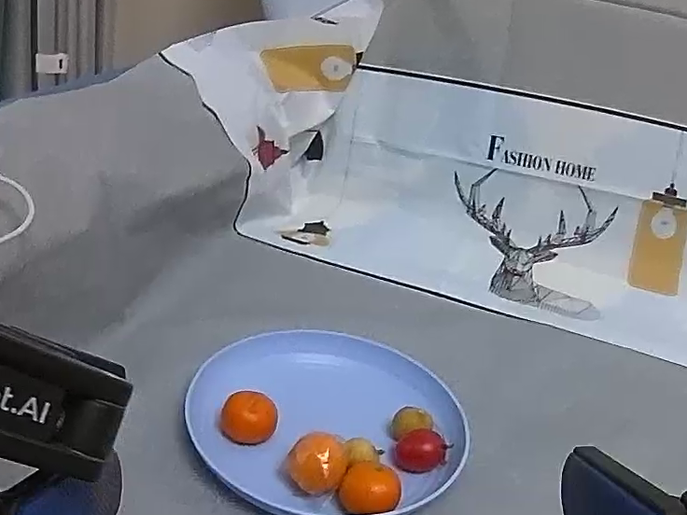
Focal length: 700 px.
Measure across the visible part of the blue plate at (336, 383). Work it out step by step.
Physical size ≈ 19.2 cm
Edges: (185, 395), (464, 461)
Size in pixels = √((464 - 185)² + (461 - 395)²) = 287 px
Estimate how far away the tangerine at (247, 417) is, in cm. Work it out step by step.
Physical size ≈ 3.9 cm
Edges: (219, 417), (277, 417)
Size in pixels = 277 - 219 = 58 px
Depth = focal length · physical size / size in pixels = 700 · 3.9 / 58 = 47.1 cm
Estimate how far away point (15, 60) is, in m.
0.914
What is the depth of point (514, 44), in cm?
73.1
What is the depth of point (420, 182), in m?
0.802
